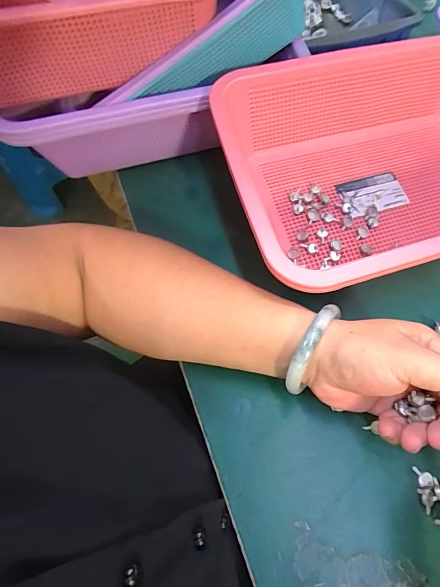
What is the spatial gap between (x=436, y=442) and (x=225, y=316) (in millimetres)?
155

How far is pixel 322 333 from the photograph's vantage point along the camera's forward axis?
219mm

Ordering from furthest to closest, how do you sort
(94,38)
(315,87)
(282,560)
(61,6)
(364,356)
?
(315,87), (94,38), (61,6), (282,560), (364,356)

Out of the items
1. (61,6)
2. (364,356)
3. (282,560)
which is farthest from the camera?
(61,6)

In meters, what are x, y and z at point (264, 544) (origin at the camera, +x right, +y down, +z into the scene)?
(0.033, 0.170, 0.238)

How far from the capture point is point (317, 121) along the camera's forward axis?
362 millimetres

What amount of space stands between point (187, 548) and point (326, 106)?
38.7 centimetres

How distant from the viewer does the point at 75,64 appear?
313mm

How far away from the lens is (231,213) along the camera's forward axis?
1.202 feet

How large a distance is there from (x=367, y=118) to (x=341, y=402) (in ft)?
1.028

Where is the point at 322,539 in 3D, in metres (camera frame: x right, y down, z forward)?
(0.072, 0.168, 0.233)

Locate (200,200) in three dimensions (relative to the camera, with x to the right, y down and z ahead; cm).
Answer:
(-1.5, -10.0, 38.7)

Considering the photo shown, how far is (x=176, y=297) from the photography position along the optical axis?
10.22 inches

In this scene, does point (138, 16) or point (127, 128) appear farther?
point (127, 128)

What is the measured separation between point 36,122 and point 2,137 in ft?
0.109

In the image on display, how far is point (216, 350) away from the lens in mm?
257

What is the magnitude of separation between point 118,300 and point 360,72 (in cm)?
31.0

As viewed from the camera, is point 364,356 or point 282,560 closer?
point 364,356

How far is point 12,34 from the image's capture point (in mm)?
276

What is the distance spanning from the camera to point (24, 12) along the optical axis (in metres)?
0.261

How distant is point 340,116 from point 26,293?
33.4 cm

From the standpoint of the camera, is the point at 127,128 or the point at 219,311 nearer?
the point at 219,311

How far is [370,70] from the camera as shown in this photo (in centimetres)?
32.8
